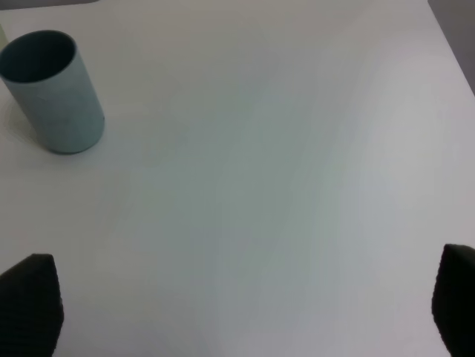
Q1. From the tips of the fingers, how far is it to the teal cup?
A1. about 38.4 centimeters

